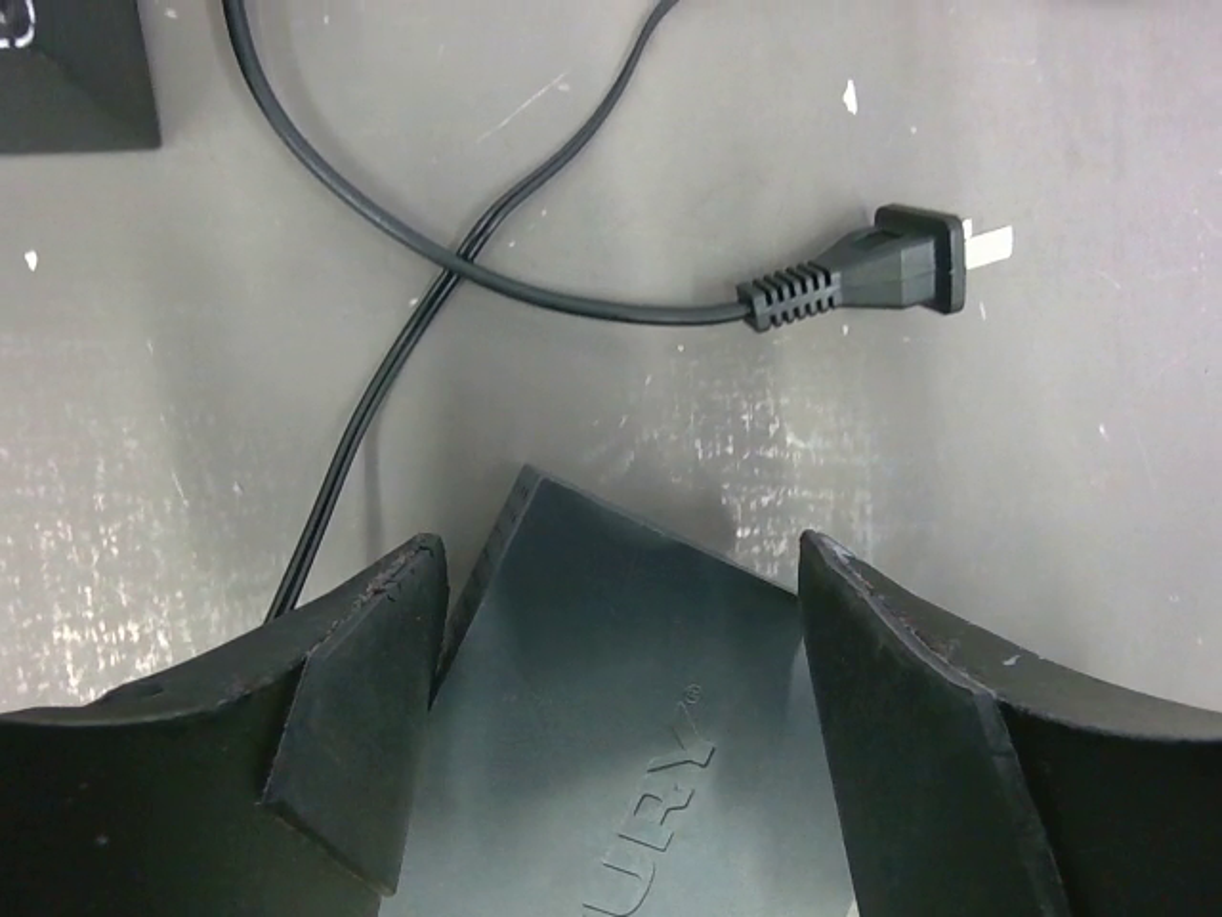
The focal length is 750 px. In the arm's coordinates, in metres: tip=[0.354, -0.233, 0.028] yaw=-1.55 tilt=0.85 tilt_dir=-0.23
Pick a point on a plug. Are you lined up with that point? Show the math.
Plug: at (905, 262)
Going straight down, the gripper lands at: (625, 555)
Offset right in the image ≈ 0.054 m
Offset up in the image ≈ 0.058 m
Image right, in the arm's axes = (cos(yaw), sin(yaw)) = (cos(-1.55), sin(-1.55)) = (0.021, -1.000)
Image up, in the arm's axes = (-sin(yaw), cos(yaw)) = (1.000, 0.021)
Move = offset right × image right + offset up × image up = 0.054 × (0.021, -1.000) + 0.058 × (1.000, 0.021) = (0.059, -0.053) m
Target = tip + move = (0.354, -0.233) + (0.059, -0.053) = (0.413, -0.286) m
Distance to move = √(0.059² + (-0.053)²) = 0.079 m
Lined up (within 0.02 m)? 0.079 ≥ 0.02, so no
